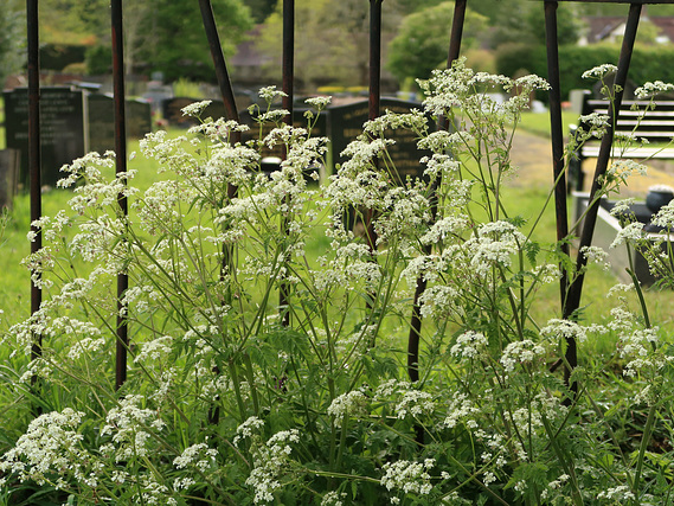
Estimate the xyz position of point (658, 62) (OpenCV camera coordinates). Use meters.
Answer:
(20.62, -12.25, 50.84)

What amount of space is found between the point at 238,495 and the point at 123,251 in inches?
31.0

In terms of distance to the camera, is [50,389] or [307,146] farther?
[50,389]

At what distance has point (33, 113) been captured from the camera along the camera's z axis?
2.85 metres

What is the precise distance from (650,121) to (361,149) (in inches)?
415

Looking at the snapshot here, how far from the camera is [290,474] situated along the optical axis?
84.0 inches

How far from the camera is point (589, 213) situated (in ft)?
8.79

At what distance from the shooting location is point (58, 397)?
3.15 metres

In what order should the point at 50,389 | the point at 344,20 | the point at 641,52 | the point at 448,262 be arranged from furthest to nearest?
1. the point at 641,52
2. the point at 344,20
3. the point at 50,389
4. the point at 448,262

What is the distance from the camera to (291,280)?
7.88ft

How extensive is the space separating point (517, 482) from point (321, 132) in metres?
10.3

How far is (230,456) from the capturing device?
8.27 ft

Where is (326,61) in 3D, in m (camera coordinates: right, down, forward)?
(-0.58, -10.47, 43.45)

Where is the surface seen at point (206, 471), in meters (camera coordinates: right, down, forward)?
(-0.37, 0.62, 2.27)

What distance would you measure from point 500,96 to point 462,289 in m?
31.7

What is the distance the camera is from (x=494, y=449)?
89.1 inches

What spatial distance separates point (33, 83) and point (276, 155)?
7967 mm

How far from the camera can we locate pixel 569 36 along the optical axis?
62185 mm

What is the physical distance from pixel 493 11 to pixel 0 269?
197ft

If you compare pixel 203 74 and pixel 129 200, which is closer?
pixel 129 200

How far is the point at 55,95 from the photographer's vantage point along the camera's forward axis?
40.5 feet

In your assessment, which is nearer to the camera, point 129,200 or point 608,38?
point 129,200

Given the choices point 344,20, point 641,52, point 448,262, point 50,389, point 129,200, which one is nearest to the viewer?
point 448,262
